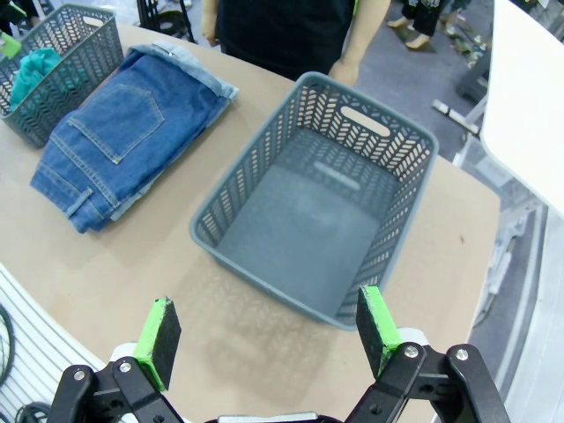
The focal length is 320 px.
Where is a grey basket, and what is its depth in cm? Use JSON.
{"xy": [308, 218], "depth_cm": 49.1}
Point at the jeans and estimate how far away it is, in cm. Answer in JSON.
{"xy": [112, 145], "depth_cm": 43.8}
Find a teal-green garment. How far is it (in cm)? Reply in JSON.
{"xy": [40, 62], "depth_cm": 44.5}
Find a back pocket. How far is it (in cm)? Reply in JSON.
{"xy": [122, 115], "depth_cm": 46.3}
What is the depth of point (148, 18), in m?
1.443
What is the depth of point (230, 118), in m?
0.550
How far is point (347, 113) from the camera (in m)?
0.551
